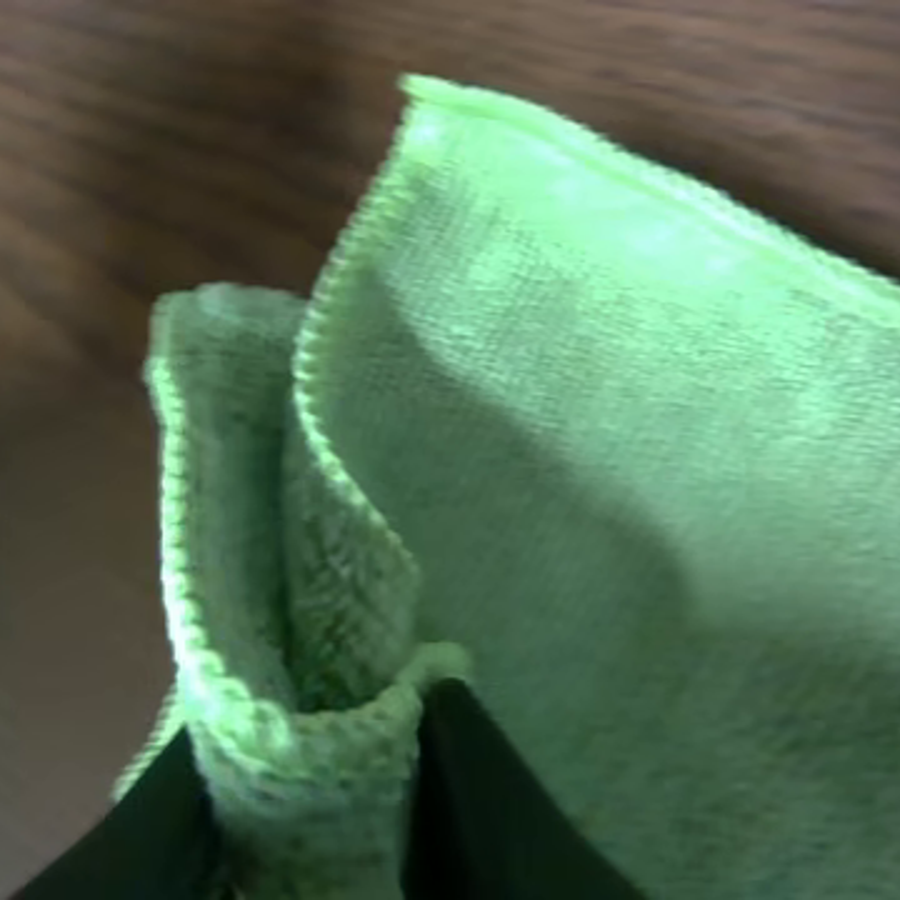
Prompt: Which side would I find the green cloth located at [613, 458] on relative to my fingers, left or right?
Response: right

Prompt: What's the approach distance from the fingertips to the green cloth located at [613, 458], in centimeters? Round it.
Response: 5 cm

